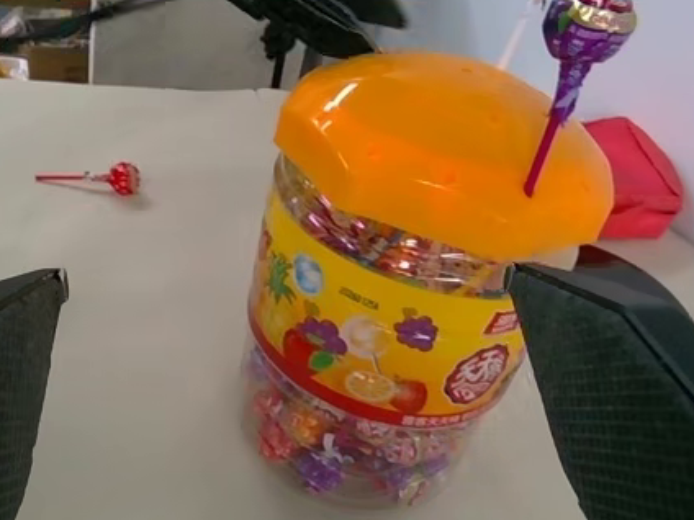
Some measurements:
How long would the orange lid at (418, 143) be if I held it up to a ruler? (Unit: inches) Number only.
5.4
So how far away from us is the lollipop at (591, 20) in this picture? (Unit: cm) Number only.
19.7
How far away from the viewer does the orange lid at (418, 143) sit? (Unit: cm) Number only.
24.2
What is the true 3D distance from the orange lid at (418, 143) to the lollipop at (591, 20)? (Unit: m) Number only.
0.070
